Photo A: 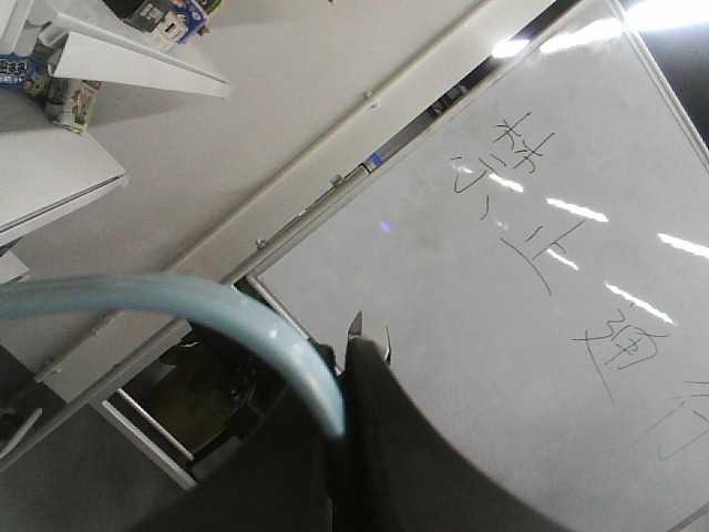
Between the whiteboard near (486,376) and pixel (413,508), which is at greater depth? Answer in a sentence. In terms of distance to the camera, between the whiteboard near (486,376) and pixel (413,508) the larger belongs to the whiteboard near (486,376).
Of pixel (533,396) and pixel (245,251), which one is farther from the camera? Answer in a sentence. Of pixel (245,251) and pixel (533,396), the more distant from the viewpoint is pixel (245,251).
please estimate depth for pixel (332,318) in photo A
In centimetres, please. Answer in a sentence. Seen from the camera, pixel (332,318) in photo A lies at a depth of 108.2 cm.
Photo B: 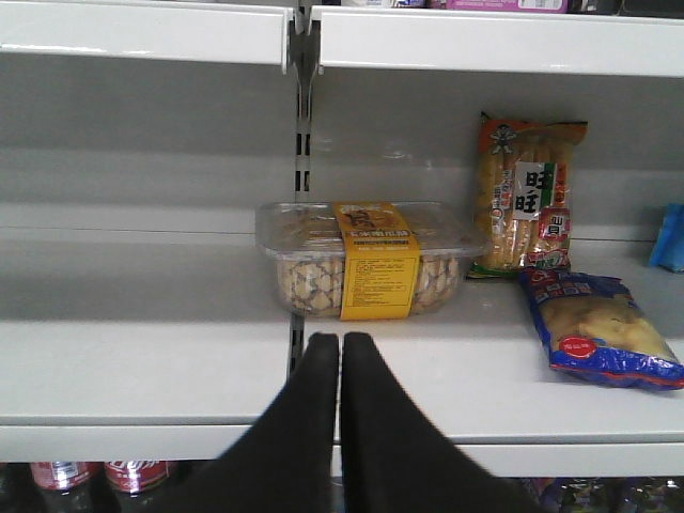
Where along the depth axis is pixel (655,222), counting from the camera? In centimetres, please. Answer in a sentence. Pixel (655,222) has a depth from the camera of 75.8 cm.
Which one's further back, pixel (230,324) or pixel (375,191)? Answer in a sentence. Of the pair pixel (230,324) and pixel (375,191), the one farther out is pixel (375,191).
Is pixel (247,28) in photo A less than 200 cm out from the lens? yes
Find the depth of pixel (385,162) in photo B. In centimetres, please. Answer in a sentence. From where the picture was taken, pixel (385,162) in photo B is about 70.3 cm away.
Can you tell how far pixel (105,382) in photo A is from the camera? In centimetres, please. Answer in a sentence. Relative to the camera, pixel (105,382) in photo A sits at a depth of 107.2 cm.
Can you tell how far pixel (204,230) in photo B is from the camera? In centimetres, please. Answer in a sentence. Along the camera's viewing axis, pixel (204,230) in photo B is 73.1 cm out.
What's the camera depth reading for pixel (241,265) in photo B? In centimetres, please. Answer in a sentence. The camera sees pixel (241,265) in photo B at a depth of 67.8 cm.
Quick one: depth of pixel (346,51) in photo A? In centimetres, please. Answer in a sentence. Along the camera's viewing axis, pixel (346,51) in photo A is 123.1 cm out.
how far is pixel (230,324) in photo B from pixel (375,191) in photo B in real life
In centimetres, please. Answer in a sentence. A straight line from pixel (375,191) in photo B to pixel (230,324) in photo B would be 28.0 cm long.
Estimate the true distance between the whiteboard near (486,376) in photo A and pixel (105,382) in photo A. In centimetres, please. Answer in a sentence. A straight line from the whiteboard near (486,376) in photo A to pixel (105,382) in photo A would be 75.7 cm long.
